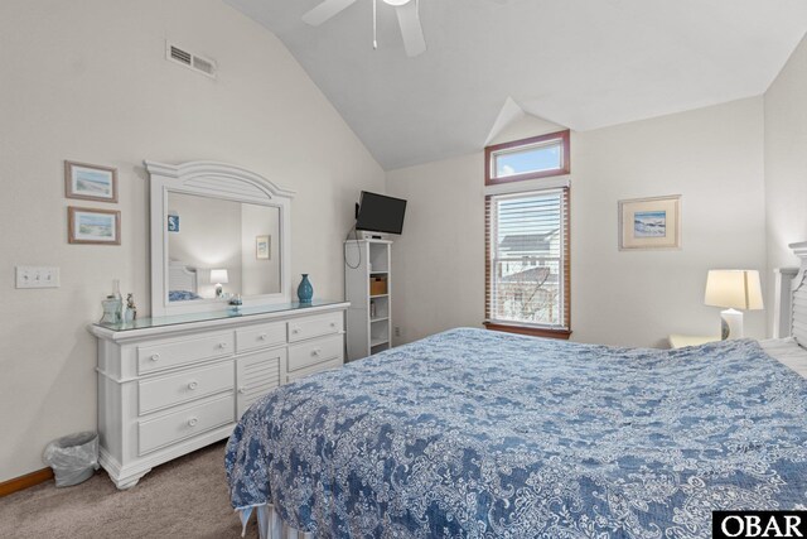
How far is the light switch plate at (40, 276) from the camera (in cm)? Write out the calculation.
Opposite edges: (15, 277), (60, 277)
Actual span ≈ 26.9 cm
Span in pixels = 60 − 15 = 45 px
Focal length ≈ 360 px
Depth = focal length × actual span ÷ span in pixels = 360 × 26.9 ÷ 45 = 215.2 cm
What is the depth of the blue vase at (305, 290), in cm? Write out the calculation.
Opposite edges: (305, 273), (305, 303)
Actual span ≈ 29.7 cm
Span in pixels = 303 − 273 = 30 px
Depth = focal length × actual span ÷ span in pixels = 360 × 29.7 ÷ 30 = 356.4 cm
